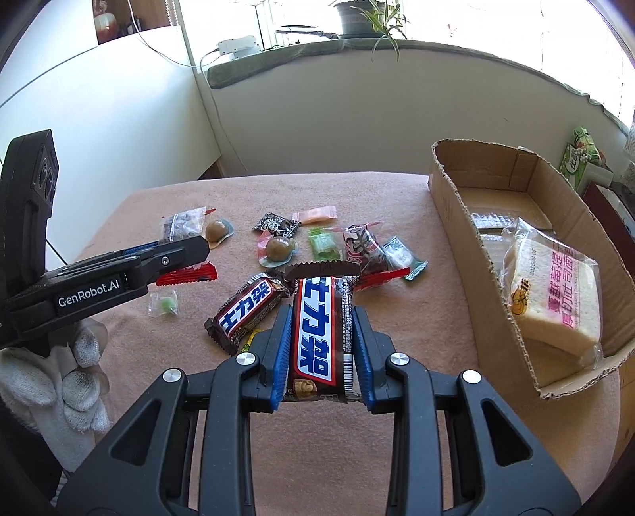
**Which is more close to camera, the spot at (x=146, y=312) or the spot at (x=326, y=137)? Answer in a sentence.**
Weighing the spot at (x=146, y=312) against the spot at (x=326, y=137) for camera distance, the nearer is the spot at (x=146, y=312).

**From the spot at (x=313, y=242), how far is the spot at (x=326, y=137)? Measure in metres. Answer in a sentence.**
The segment joining the spot at (x=313, y=242) and the spot at (x=326, y=137) has a length of 0.521 m.

**From the camera's point of view, is the spot at (x=311, y=364) or the spot at (x=260, y=290) farther away? Answer in a sentence.**
Between the spot at (x=260, y=290) and the spot at (x=311, y=364), the object deeper in the scene is the spot at (x=260, y=290).

**How far is the spot at (x=156, y=117) from where the picture was taken? Measure in metres. Answer in a sentence.**
The spot at (x=156, y=117) appears at a camera distance of 0.473 m.

